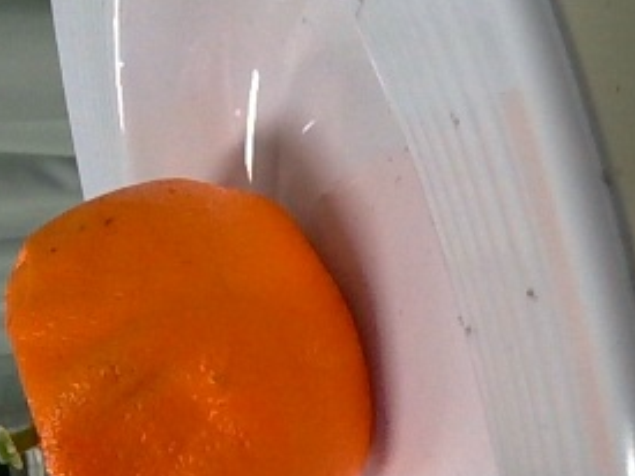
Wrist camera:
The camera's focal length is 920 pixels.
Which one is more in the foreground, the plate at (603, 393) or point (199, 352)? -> The plate at (603, 393).
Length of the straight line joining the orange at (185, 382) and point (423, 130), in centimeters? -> 8cm.
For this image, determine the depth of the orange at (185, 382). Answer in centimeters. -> 14cm.
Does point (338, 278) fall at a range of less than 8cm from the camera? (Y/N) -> N.
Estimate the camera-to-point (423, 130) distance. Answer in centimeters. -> 7cm.
